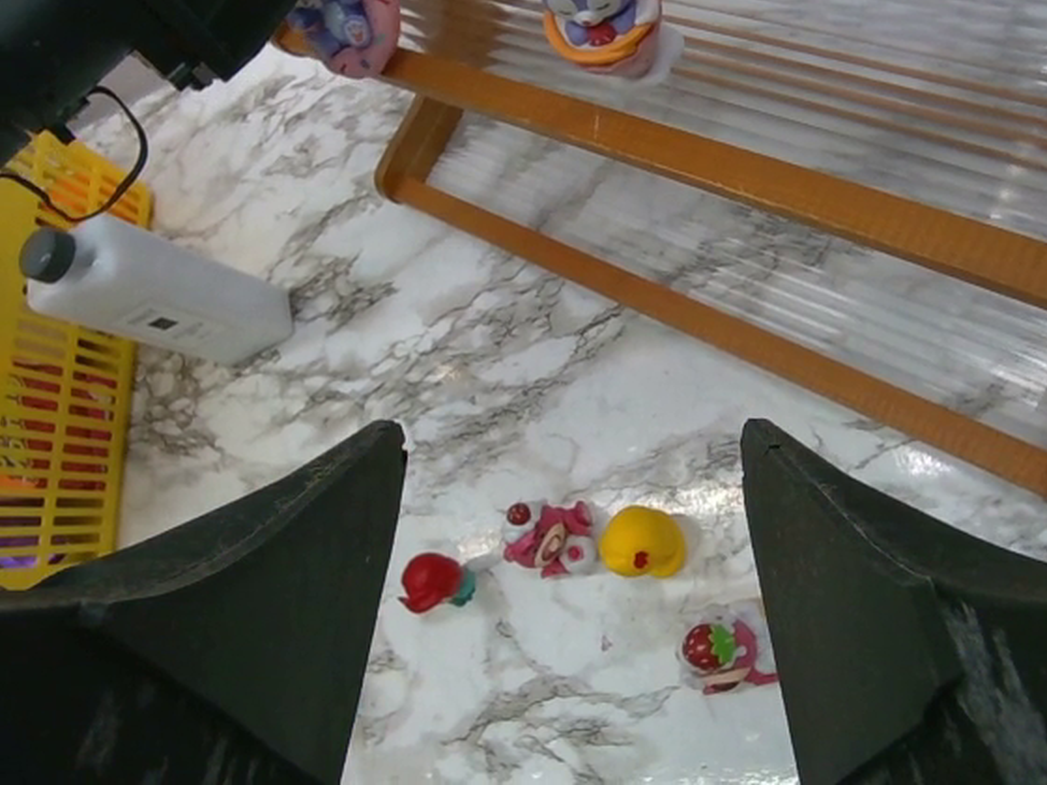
### Report the depth value at the black cap.
I'd say 0.455 meters.

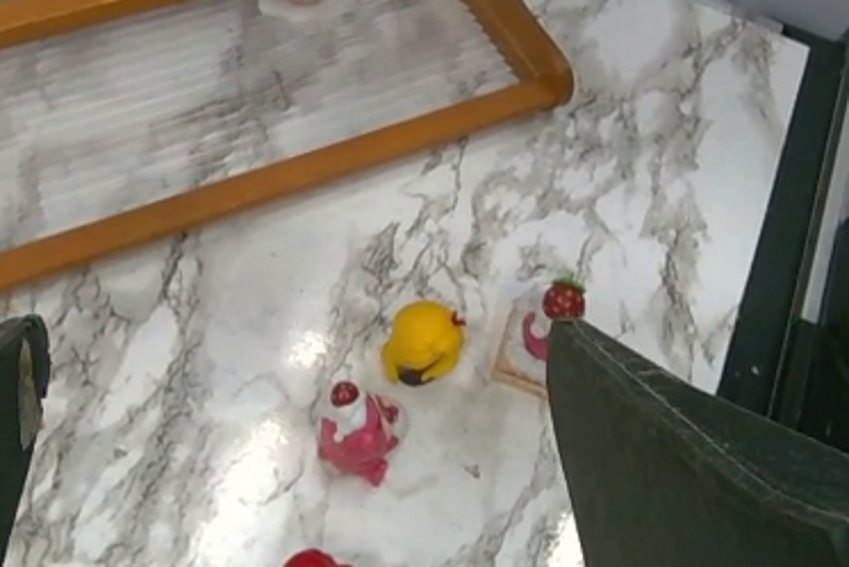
### Report the depth value at the pink toy at <358, 438>.
I'd say 0.418 meters.

